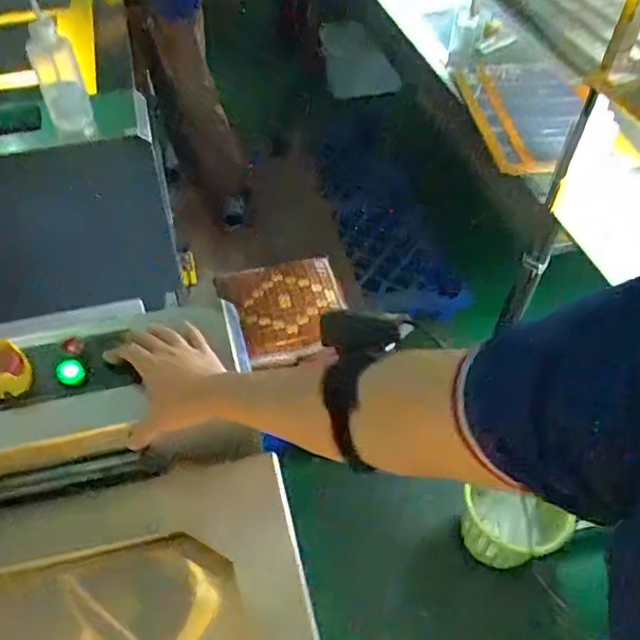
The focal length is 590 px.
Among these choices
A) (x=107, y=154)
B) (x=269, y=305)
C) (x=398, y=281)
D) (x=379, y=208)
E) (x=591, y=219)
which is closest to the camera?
(x=107, y=154)

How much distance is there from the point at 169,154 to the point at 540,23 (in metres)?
1.346

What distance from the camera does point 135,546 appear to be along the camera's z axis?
2.144 ft

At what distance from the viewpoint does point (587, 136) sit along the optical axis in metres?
1.375

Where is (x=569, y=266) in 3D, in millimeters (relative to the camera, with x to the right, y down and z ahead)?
(613, -130, 1493)

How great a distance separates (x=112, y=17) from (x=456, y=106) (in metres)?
0.978

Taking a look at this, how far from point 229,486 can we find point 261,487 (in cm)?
3.8

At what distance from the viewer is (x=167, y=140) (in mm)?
2265

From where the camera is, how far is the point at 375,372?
47.8cm

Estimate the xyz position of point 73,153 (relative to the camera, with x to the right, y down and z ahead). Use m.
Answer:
(-0.438, -0.295, 1.032)

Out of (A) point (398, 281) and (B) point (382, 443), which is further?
(A) point (398, 281)

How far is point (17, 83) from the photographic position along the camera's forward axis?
120.6 cm

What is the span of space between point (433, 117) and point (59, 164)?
95.2 centimetres

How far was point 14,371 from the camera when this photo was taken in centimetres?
65.9

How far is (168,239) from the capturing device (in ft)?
4.017

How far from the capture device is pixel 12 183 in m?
1.059

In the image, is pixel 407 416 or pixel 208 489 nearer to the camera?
pixel 407 416

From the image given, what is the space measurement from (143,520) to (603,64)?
116.0 centimetres

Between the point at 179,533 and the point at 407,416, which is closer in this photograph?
the point at 407,416

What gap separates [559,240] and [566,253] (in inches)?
1.56

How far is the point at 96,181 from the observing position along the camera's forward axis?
109.1 centimetres

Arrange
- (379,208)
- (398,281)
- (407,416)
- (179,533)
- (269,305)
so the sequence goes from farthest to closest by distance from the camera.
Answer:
(398,281) > (379,208) > (269,305) > (179,533) > (407,416)

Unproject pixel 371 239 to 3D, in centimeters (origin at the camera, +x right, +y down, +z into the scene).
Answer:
(16.2, -25.8, 191.7)
